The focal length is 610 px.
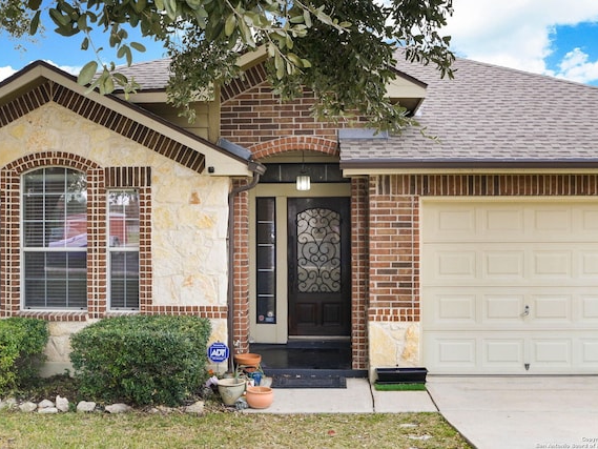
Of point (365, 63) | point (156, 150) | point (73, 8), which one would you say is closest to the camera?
point (73, 8)

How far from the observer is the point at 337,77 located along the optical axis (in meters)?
6.97

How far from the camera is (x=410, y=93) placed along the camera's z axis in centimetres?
873

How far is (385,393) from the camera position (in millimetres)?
8051

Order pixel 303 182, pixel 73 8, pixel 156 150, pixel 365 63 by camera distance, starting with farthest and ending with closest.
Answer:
pixel 303 182, pixel 156 150, pixel 365 63, pixel 73 8

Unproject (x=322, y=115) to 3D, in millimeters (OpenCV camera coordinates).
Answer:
(280, -1328, 7400)

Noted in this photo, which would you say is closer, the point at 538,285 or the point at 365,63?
the point at 365,63

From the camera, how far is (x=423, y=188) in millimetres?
8514

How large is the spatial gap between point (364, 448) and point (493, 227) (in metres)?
4.12

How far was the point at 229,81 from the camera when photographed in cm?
828

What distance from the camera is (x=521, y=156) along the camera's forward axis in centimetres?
836

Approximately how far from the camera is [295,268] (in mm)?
10836

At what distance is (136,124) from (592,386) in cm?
714

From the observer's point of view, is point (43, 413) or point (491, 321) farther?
point (491, 321)

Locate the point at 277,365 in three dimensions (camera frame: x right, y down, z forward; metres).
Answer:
(-0.32, 2.12, 9.18)

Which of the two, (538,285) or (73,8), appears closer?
(73,8)

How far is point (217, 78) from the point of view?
26.5 ft

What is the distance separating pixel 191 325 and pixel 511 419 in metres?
3.95

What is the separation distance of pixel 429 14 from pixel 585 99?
16.6ft

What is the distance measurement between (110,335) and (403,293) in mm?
3933

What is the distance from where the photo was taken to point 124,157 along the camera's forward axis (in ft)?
27.2

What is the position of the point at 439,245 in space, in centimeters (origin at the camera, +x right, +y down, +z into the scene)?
(203, 30, 879)

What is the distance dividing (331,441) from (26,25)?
9117 millimetres
